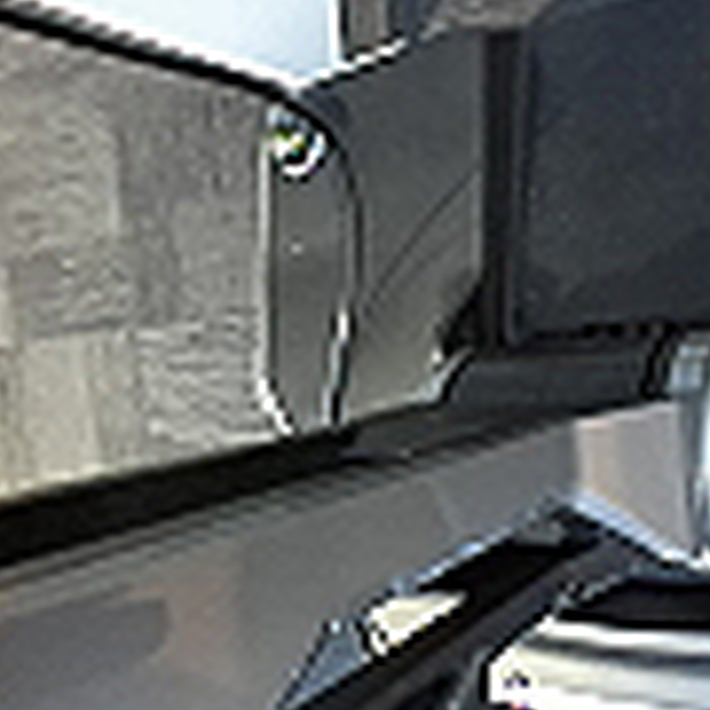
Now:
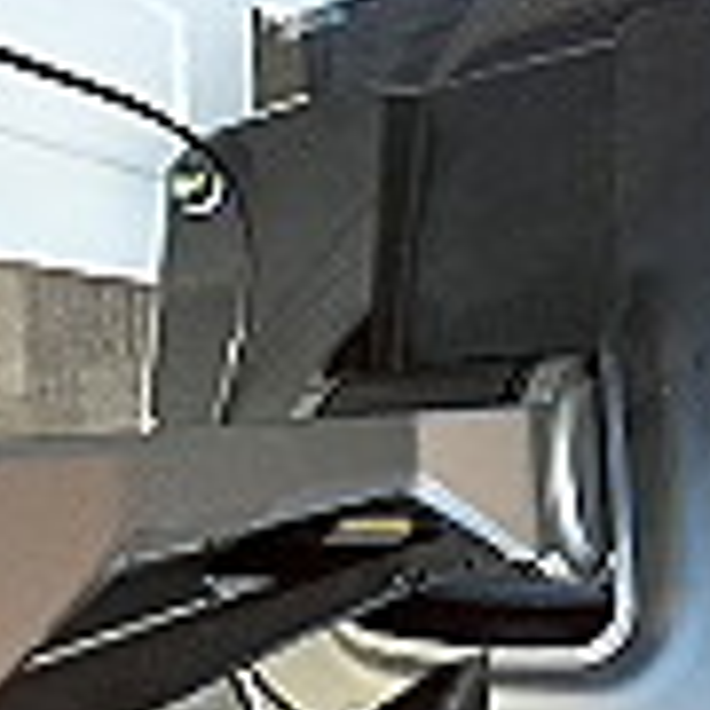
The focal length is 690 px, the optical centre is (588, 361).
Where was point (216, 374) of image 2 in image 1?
[327, 348]
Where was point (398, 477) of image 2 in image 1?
[565, 494]
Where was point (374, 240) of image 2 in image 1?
[482, 201]
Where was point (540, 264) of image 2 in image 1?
[662, 221]
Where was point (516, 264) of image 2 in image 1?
[635, 222]
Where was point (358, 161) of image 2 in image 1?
[460, 114]
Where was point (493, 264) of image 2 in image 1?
[609, 222]
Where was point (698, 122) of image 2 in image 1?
out of view
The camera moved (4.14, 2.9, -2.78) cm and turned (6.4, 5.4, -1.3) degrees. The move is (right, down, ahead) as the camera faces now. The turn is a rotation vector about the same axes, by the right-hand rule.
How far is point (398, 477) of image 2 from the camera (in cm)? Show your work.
Match in image 1: (565, 494)
Lens distortion: small
Without the rotation = (565, 494) rotated by (-6.4, -5.4, 1.3) degrees = (494, 576)
Disparity in y = 576 - 477 = 99 px
Pixels from centre = 576 - 361 = 215 px
Depth = (focal length × move down - pixels from centre × move ahead) / disparity = (690 × 2.9 - 215 × (-2.78)) / 99 = (2001 - (-597.7)) / 99 = 2598.7 / 99 = 26.2 cm
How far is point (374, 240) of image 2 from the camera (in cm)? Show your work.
Match in image 1: (482, 201)
Lens distortion: small
Without the rotation = (482, 201) rotated by (-6.4, -5.4, 1.3) degrees = (420, 275)
Disparity in x = 420 - 374 = 46 px
Pixels from centre = 420 - 588 = -168 px
Depth = (focal length × move right - pixels from centre × move ahead) / disparity = (690 × 4.14 - (-168) × (-2.78)) / 46 = (2856.6 - 467.04) / 46 = 2389.56 / 46 = 51.9 cm
